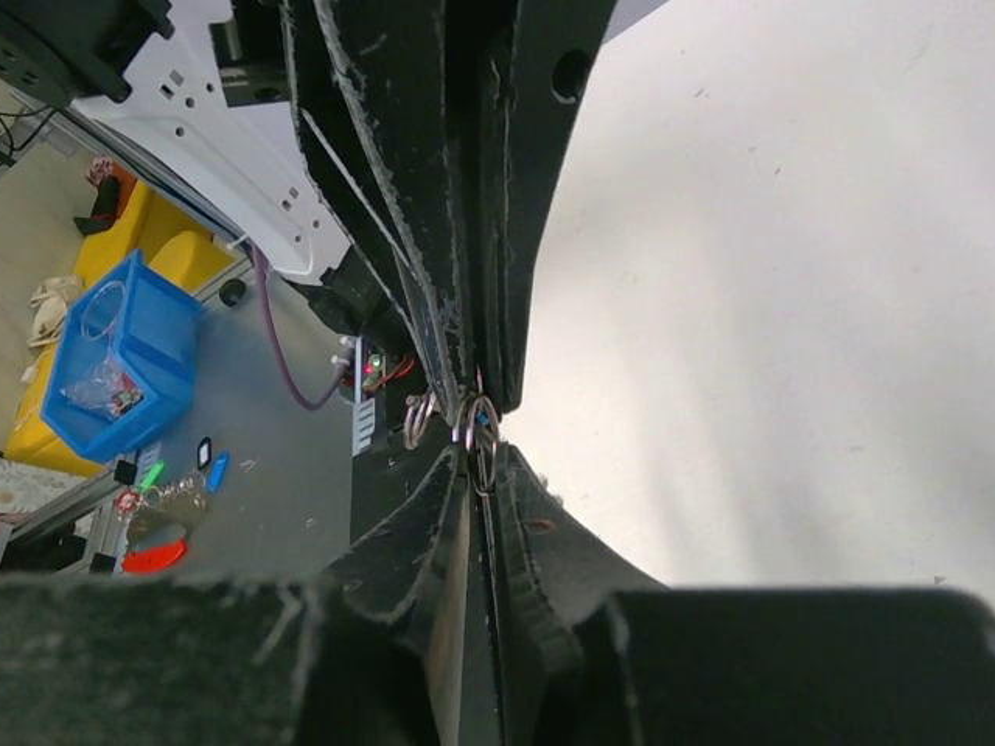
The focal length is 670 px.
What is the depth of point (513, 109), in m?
0.120
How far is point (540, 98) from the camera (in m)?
0.121
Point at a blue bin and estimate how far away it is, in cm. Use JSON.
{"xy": [136, 322], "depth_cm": 82.8}
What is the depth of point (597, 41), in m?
0.117
